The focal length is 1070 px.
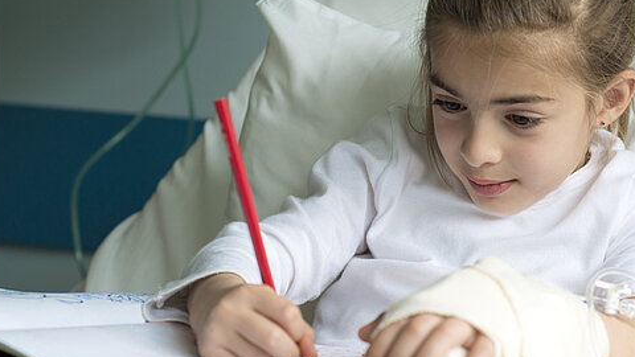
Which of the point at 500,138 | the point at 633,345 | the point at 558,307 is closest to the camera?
the point at 558,307

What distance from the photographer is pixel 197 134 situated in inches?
78.0

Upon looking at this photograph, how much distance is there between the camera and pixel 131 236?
1.41 metres

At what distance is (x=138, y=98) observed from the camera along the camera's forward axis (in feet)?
6.81

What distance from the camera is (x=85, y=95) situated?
2.14 metres

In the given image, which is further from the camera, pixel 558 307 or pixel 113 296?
pixel 113 296

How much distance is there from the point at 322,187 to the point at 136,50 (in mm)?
1068

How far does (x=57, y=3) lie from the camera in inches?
84.9

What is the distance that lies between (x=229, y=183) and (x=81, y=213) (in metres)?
0.85

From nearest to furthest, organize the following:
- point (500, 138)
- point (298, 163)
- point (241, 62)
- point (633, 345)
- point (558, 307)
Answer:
point (558, 307), point (633, 345), point (500, 138), point (298, 163), point (241, 62)

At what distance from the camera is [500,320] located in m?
0.63

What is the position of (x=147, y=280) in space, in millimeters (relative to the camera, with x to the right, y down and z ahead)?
(-212, 128, 1342)

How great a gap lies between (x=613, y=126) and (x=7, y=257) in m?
1.51

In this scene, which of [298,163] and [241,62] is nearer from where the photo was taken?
[298,163]

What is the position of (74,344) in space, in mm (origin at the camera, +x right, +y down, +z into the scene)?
(-153, 105, 679)

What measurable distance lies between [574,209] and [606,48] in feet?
0.51

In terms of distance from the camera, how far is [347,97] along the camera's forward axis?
1.28 m

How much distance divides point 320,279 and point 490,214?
6.9 inches

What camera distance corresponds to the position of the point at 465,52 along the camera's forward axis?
3.10ft

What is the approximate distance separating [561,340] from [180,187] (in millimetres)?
835

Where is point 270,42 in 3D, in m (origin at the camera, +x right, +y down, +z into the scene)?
(-0.06, -0.17, 1.36)

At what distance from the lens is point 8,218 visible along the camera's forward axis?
88.4 inches

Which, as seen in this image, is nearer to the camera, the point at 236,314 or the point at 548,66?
the point at 236,314
